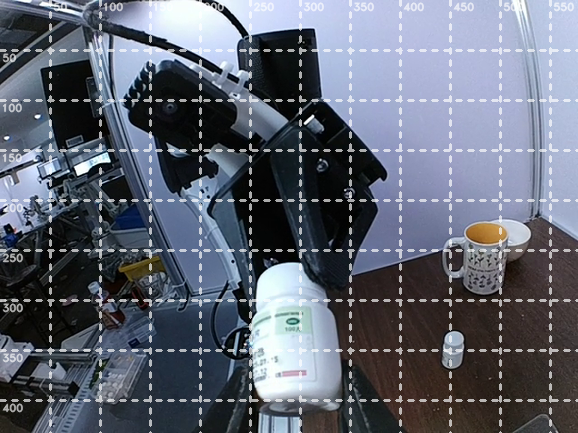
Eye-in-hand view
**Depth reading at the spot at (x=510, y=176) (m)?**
0.679m

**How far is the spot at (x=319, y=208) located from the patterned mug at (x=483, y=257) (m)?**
0.477m

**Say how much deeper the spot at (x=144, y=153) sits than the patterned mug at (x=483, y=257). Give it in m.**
0.172m

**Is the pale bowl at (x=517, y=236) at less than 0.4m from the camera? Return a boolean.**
false

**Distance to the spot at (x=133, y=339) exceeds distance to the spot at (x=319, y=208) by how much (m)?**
0.485m

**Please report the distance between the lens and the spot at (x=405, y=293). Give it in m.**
0.583m

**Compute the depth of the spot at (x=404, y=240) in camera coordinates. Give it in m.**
0.730m

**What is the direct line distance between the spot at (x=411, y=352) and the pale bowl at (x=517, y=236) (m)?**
0.344m

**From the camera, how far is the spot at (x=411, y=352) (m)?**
0.446m

